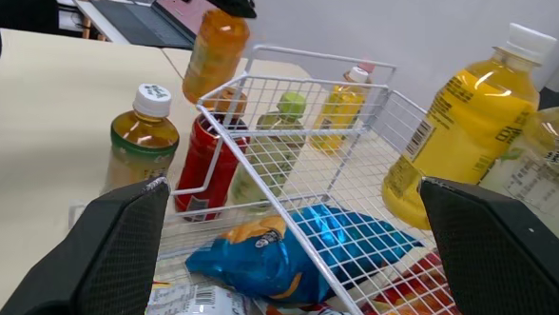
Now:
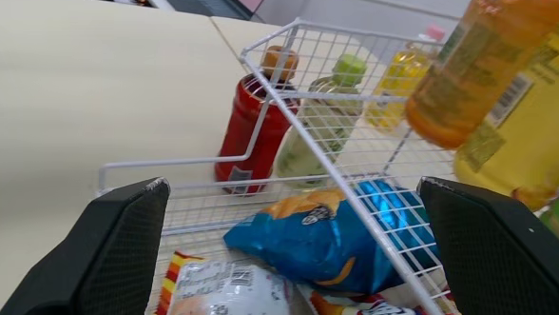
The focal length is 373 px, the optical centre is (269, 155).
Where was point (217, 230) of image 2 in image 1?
[178, 256]
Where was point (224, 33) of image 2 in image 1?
[176, 65]
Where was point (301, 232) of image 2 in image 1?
[255, 254]
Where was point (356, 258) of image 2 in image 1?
[303, 273]
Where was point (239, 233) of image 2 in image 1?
[199, 258]
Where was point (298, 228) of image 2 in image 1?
[252, 251]
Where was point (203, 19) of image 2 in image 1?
[156, 51]
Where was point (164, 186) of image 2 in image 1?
on the gripper
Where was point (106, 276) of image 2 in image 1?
on the gripper
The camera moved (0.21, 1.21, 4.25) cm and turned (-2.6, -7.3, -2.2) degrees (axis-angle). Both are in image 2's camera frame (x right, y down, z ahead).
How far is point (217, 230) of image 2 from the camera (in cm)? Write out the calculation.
Match in image 1: (178, 256)
Lens distortion: small
Without the rotation = (178, 256) rotated by (2.6, 7.3, 2.2) degrees = (224, 233)
Shift in x = 224 - 217 = 7 px, too small to triangulate
Depth ≈ 33.9 cm
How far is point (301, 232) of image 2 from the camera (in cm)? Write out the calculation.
Match in image 1: (255, 254)
Lens distortion: small
Without the rotation = (255, 254) rotated by (2.6, 7.3, 2.2) degrees = (299, 237)
Shift in y = 237 - 232 = 5 px, too small to triangulate
Depth ≈ 23.5 cm
